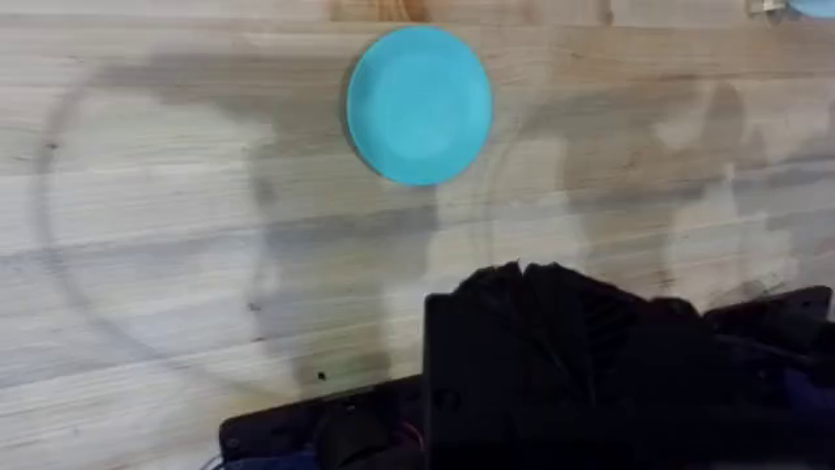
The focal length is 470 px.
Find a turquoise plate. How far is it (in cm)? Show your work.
Position in the image: (418, 106)
Edge pixels: (418, 25), (418, 184)
Size in pixels = 184 - 25 = 159 px
True size ≈ 11.4 cm
Distance from the camera = focal length · true size / size in pixels = 470 · 11.4 / 159 = 33.7 cm
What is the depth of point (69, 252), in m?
0.308
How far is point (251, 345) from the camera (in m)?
0.362
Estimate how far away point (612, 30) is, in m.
0.401
